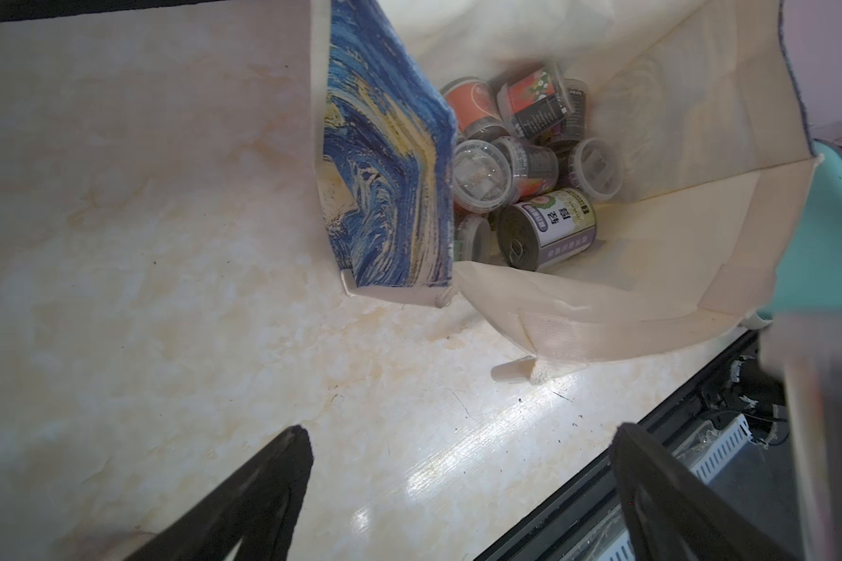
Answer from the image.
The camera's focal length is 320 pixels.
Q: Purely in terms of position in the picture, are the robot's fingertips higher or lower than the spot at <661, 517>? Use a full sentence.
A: The robot's fingertips are higher in the picture.
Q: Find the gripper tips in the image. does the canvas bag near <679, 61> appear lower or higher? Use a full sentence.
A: In the image, the canvas bag near <679, 61> appears higher than the gripper tips.
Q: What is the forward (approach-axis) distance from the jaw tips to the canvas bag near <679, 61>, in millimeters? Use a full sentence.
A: The along-axis distance from the fingertips to the canvas bag near <679, 61> works out to 287 millimeters.
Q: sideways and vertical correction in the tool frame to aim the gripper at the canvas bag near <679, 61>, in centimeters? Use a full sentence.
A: To center the canvas bag near <679, 61> on the tool axis, the gripper moves 21.1 centimeters right and 11.5 centimeters up.
